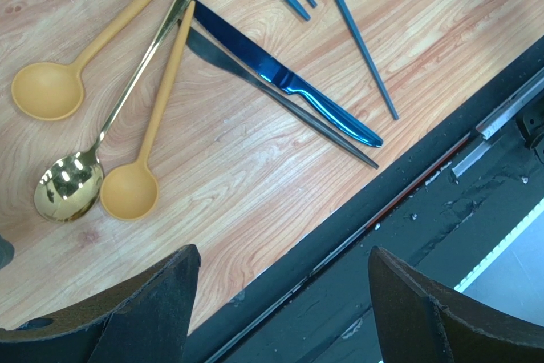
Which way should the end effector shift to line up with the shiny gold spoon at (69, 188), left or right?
left
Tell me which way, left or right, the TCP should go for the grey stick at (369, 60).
right
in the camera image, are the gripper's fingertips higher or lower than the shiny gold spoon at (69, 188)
lower
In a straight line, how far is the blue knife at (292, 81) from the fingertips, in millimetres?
215mm
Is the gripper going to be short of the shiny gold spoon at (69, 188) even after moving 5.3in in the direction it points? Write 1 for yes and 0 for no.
0
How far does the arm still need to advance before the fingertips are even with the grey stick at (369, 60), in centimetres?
24.6cm
